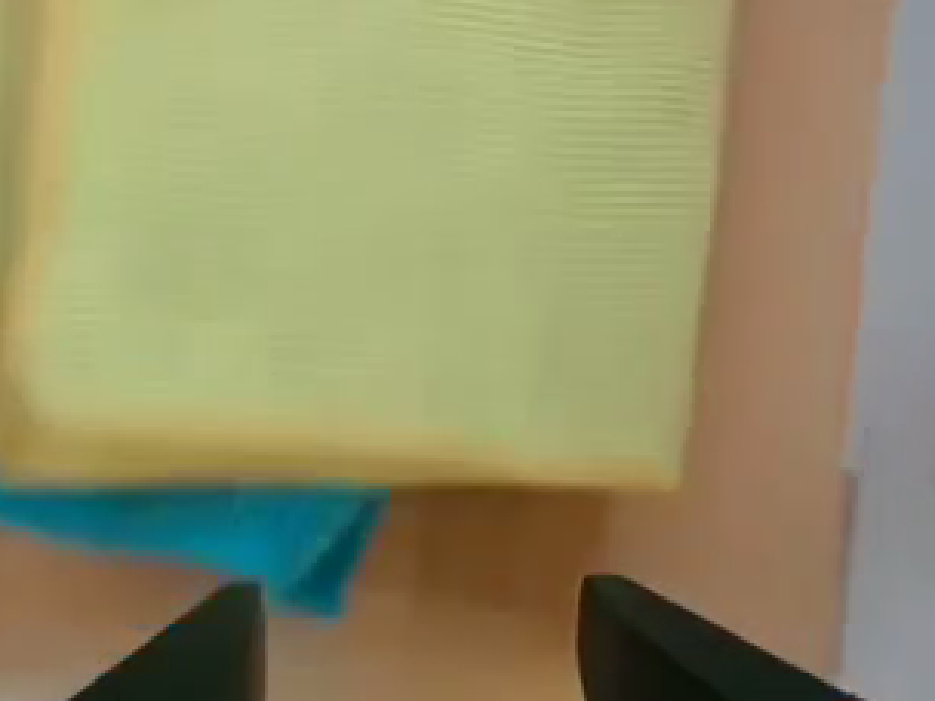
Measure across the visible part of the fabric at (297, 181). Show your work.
Physical size ≈ 12.3 cm
Edges: (22, 178), (710, 186)
Size in pixels = √((710 − 22)² + (186 − 178)²) = 688 px
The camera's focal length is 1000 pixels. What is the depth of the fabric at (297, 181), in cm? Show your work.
Depth = focal length × physical size ÷ size in pixels = 1000 × 12.3 ÷ 688 = 17.9 cm
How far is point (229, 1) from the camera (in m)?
0.172
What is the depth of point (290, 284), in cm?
17.3
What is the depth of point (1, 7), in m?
0.173
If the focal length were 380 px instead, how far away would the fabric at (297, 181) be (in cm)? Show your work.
Depth = focal length × physical size ÷ size in pixels = 380 × 12.3 ÷ 688 = 6.8 cm
